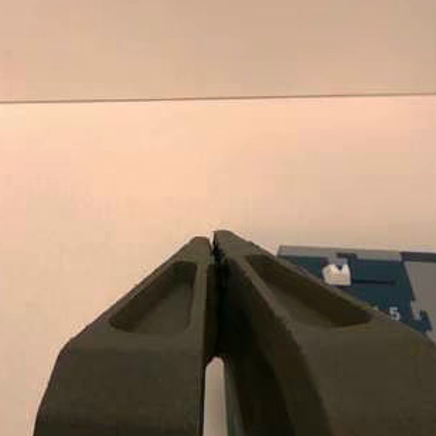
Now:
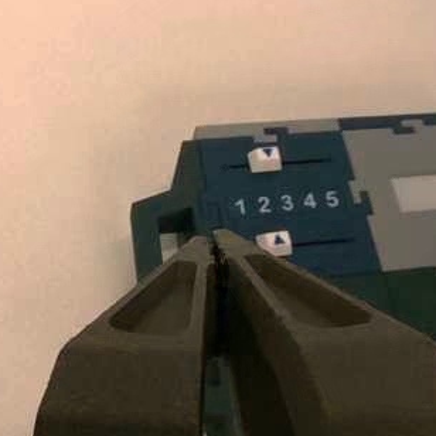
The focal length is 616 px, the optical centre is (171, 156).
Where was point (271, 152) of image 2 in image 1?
[341, 267]
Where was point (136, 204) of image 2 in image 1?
hidden
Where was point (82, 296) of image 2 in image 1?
hidden
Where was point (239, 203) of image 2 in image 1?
hidden
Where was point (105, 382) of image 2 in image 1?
on the gripper
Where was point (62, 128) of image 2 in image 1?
[164, 249]
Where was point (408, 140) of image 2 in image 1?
out of view
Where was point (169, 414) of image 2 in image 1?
on the gripper
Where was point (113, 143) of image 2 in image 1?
hidden
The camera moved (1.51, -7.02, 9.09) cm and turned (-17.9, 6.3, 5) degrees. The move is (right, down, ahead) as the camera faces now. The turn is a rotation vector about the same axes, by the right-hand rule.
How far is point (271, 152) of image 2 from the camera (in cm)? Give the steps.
In image 1: (341, 267)
Lens distortion: small
With the camera's turn undone = (341, 267) rotated by (17.9, -6.3, -5) degrees = (269, 61)
Disparity in y = 61 - 152 = -91 px
Pixels from centre = 61 - 156 = -95 px
Depth = (focal length * move down - pixels from centre * move ahead) / disparity = (616 * (-7.02) - (-95) * 9.09) / (-91) = (-4324.32 - (-863.55)) / (-91) = -3460.77 / (-91) = 38.0 cm
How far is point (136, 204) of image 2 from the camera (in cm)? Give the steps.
In image 1: hidden, so can't triangulate
Estimated depth ≈ 37.5 cm
